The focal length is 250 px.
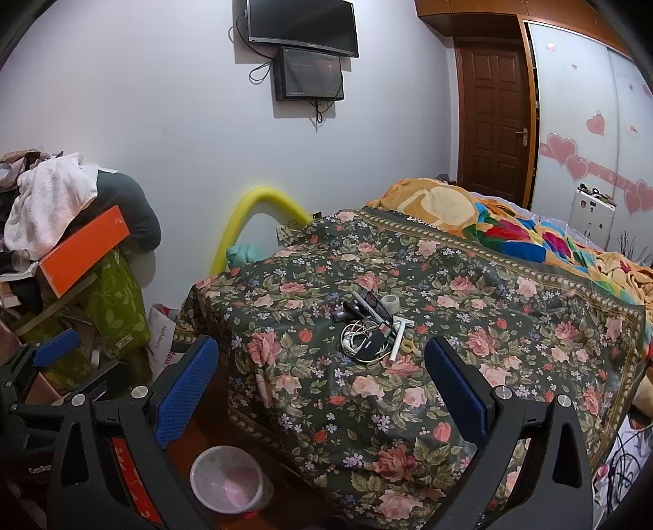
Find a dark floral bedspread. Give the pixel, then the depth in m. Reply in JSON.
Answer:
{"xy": [408, 367], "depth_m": 0.351}

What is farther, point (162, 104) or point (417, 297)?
point (162, 104)

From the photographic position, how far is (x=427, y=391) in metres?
0.302

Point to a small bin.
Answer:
[227,479]

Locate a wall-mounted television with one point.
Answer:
[302,22]

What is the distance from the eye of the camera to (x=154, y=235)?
0.811m

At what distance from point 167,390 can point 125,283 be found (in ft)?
2.403

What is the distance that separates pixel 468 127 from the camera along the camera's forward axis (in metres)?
2.080

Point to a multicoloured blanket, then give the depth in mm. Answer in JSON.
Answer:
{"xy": [509, 232], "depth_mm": 658}

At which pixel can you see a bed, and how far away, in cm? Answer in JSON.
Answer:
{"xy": [509, 326], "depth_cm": 37.3}

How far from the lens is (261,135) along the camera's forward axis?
107.1cm

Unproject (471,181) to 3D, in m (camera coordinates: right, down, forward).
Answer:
(1.732, -1.005, 2.353)

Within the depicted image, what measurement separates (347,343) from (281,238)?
1.064 m

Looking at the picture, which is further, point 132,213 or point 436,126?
point 436,126

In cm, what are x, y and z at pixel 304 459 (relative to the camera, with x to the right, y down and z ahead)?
(-2.0, 27.9, 29.3)

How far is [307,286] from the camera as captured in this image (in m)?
0.523

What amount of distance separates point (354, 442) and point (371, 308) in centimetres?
23.2

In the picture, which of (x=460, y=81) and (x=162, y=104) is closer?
(x=162, y=104)

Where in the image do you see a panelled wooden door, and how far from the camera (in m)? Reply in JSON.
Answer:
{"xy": [494, 118], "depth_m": 1.790}

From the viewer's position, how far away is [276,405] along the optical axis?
33.1 cm

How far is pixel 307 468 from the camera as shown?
285mm

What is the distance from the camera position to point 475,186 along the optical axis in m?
2.328

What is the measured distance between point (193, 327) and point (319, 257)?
14.38 inches
